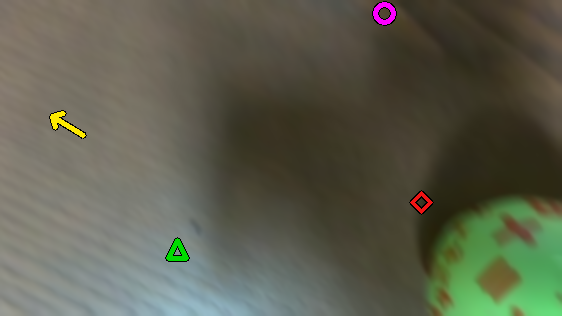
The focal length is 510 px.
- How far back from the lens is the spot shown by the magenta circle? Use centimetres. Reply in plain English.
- By my estimate, the spot shown by the magenta circle is 21cm from the camera.
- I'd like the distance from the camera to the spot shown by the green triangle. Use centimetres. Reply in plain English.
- The z-distance from the camera to the spot shown by the green triangle is 20cm.
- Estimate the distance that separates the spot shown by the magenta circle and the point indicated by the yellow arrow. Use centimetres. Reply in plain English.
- The spot shown by the magenta circle and the point indicated by the yellow arrow sit about 14cm from each other.
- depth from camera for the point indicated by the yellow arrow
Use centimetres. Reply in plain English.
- The point indicated by the yellow arrow appears at a camera distance of 21cm.
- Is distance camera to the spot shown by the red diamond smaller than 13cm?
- No.
